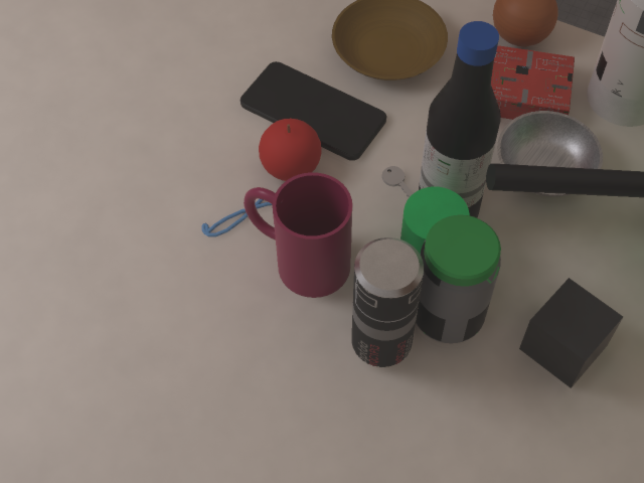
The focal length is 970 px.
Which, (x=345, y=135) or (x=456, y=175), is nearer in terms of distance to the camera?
(x=456, y=175)

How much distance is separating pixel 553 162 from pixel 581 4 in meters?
1.195

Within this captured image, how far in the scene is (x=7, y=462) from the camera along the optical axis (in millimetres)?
793

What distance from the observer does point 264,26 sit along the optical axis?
104.6 cm

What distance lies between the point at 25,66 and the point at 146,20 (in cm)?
13.7

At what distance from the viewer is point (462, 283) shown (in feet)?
2.471

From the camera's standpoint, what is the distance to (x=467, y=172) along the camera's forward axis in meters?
0.823

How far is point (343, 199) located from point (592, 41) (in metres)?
0.384

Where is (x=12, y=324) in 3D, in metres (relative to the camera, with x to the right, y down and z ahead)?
(-0.274, 0.074, 0.859)

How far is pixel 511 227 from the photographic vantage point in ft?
2.978

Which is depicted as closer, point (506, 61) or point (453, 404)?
point (453, 404)

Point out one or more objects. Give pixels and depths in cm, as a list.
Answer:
- key [395,178]: 93.5 cm
- block [570,332]: 78.9 cm
- box [531,82]: 96.6 cm
- can [385,301]: 72.8 cm

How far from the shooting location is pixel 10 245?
90.3 centimetres

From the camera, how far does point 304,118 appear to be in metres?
0.969

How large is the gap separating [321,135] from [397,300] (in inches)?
11.03

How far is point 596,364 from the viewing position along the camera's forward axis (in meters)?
0.833

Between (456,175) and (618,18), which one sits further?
(618,18)

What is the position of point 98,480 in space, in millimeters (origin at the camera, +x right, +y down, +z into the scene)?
(-181, 193, 784)
